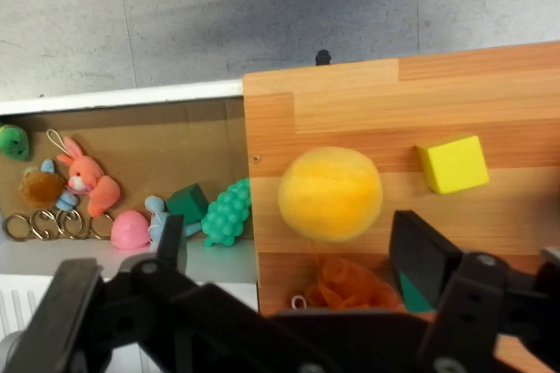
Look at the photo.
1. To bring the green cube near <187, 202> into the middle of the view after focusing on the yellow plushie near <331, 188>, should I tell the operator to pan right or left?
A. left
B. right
A
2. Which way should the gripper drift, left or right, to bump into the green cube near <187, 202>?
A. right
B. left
B
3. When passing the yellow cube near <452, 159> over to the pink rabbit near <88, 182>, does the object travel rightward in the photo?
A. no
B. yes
A
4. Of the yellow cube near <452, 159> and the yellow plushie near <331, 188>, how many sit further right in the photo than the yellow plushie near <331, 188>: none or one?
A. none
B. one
B
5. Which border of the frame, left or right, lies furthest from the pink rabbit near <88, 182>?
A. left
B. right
B
